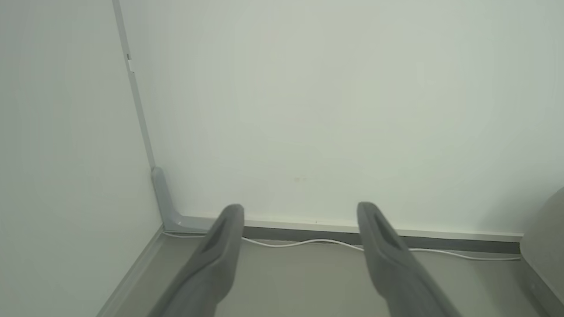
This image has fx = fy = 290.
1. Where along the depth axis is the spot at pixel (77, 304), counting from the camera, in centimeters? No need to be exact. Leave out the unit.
51
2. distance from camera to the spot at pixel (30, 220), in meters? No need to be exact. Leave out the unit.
0.43
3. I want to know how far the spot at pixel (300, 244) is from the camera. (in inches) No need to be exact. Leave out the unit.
33
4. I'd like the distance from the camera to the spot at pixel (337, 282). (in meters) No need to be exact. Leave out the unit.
0.70
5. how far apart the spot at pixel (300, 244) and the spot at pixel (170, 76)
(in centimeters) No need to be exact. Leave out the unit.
56
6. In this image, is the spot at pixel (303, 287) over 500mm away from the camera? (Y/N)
Y
